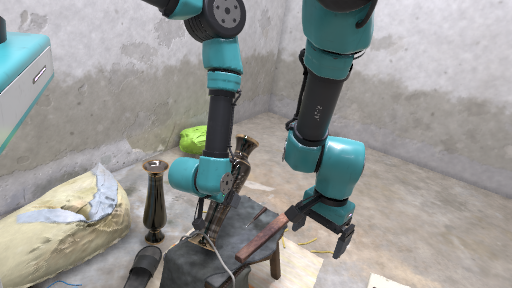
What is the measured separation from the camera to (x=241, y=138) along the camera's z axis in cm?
96.5

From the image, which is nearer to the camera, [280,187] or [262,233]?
[262,233]

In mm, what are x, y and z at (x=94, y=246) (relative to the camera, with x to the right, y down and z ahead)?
(-570, 362, 1142)

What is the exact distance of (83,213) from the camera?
1150 mm

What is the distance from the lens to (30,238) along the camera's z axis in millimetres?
1044

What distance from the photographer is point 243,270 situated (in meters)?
0.92

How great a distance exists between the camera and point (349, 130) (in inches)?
98.45

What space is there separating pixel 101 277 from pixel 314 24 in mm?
1105

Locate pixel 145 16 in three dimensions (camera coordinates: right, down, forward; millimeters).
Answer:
(-517, -597, 1513)

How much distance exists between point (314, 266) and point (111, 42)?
1278mm

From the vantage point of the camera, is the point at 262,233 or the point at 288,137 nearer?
the point at 288,137

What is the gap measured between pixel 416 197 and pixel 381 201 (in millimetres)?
260

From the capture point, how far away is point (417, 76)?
2.13 meters

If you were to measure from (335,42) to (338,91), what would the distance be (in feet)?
0.34

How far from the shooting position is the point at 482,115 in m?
2.00

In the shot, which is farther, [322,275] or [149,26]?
[149,26]

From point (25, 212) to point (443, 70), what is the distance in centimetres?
230.3

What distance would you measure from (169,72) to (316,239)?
3.754ft

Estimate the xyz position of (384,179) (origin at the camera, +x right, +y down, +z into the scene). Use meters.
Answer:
(0.808, 0.223, 2.033)

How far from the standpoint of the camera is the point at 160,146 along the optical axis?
1902mm

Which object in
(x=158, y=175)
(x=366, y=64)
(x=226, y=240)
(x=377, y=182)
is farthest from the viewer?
(x=366, y=64)

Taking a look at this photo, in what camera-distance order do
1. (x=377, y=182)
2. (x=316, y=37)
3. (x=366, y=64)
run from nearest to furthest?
1. (x=316, y=37)
2. (x=377, y=182)
3. (x=366, y=64)

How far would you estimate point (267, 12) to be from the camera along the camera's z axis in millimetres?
2332
